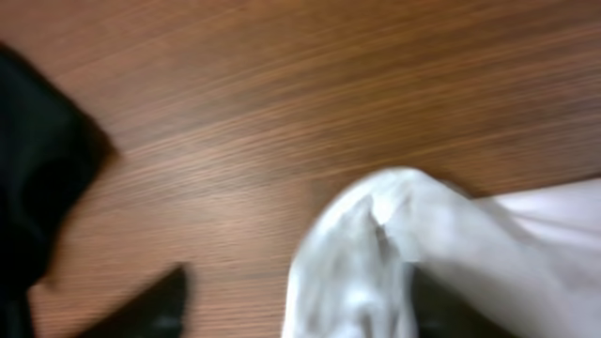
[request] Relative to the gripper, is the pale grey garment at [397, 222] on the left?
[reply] No.
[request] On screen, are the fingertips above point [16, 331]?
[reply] Yes.
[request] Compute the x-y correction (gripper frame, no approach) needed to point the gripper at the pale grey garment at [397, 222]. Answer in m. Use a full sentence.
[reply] To line the gripper up with the pale grey garment at [397, 222] in its own frame, it should move 0.050 meters right and 0.021 meters down.
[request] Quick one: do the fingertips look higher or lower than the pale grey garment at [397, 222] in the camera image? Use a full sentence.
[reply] In the camera image, the fingertips appear lower than the pale grey garment at [397, 222].
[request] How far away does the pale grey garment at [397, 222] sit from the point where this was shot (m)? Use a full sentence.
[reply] In this image, the depth of the pale grey garment at [397, 222] is roughly 0.156 meters.
